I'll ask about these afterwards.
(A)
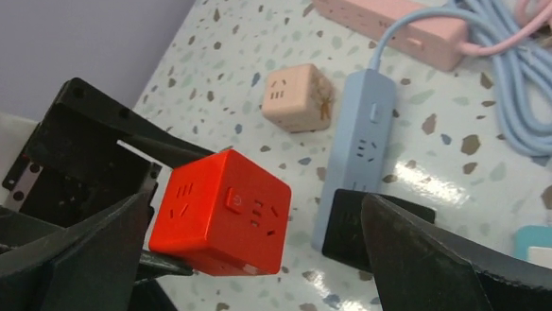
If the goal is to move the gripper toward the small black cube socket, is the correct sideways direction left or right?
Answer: right
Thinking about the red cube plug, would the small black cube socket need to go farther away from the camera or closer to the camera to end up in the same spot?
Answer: closer
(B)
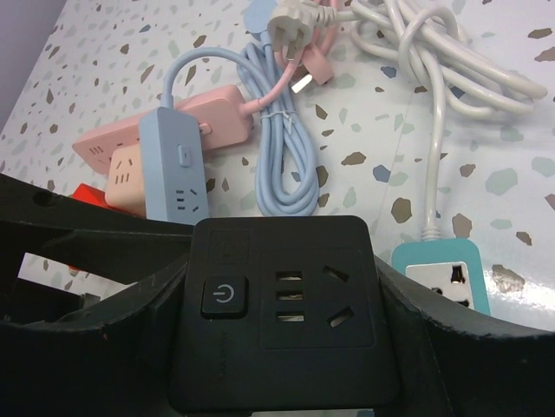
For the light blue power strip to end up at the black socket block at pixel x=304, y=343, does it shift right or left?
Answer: right
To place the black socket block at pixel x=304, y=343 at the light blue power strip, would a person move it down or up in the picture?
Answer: up
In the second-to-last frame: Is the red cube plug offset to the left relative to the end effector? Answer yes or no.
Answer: Yes.
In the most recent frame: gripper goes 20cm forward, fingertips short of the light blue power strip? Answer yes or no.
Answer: No.
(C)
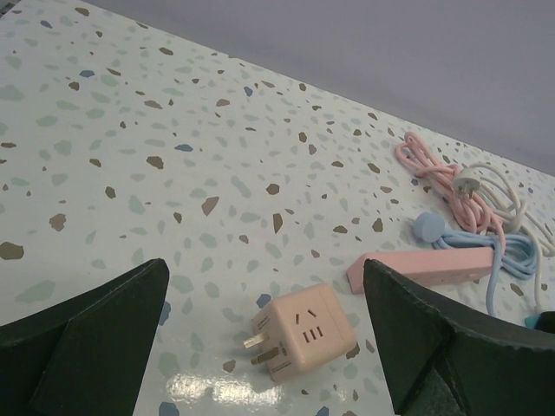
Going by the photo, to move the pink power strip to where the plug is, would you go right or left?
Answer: left
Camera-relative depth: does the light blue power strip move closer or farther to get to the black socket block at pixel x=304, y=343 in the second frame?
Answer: closer
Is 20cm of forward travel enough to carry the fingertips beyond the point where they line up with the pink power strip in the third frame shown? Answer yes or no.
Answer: Yes.
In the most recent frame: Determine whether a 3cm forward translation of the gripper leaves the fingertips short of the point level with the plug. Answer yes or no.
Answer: No.
